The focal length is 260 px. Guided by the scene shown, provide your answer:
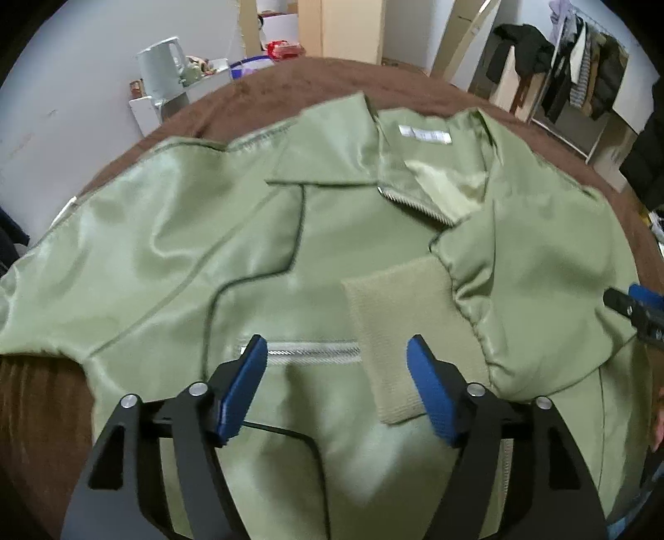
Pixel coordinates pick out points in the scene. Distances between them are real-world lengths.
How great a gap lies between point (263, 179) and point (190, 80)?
1015 millimetres

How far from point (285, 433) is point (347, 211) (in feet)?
0.49

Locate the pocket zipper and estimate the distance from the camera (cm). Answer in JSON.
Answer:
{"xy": [311, 351], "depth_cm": 13.4}

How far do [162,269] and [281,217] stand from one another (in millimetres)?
93

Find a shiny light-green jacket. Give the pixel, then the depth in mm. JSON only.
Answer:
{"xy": [199, 258], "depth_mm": 154}

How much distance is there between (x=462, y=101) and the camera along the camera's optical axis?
0.33 m

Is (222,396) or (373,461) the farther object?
(373,461)

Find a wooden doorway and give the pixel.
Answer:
[348,29]

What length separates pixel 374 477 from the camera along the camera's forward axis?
100mm

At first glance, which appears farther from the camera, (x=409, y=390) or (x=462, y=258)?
(x=462, y=258)

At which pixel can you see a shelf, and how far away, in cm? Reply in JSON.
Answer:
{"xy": [145, 116], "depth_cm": 69.5}

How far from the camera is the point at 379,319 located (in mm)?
143

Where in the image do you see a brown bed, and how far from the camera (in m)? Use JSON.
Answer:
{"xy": [290, 87], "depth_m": 0.310}

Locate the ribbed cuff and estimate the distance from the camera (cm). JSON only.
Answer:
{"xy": [394, 332], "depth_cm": 14.0}

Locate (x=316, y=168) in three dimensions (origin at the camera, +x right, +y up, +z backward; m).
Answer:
(-0.015, 0.085, -0.195)

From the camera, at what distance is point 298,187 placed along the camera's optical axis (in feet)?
0.62

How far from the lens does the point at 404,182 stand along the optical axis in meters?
0.20

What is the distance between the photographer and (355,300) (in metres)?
0.15

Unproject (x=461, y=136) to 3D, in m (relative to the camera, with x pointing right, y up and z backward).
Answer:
(0.148, 0.162, -0.242)

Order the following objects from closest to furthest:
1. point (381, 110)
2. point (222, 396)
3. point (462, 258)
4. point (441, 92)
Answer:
point (222, 396)
point (462, 258)
point (381, 110)
point (441, 92)

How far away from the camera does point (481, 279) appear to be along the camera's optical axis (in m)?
0.15

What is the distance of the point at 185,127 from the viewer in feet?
0.83

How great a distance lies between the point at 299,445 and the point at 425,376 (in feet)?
0.24
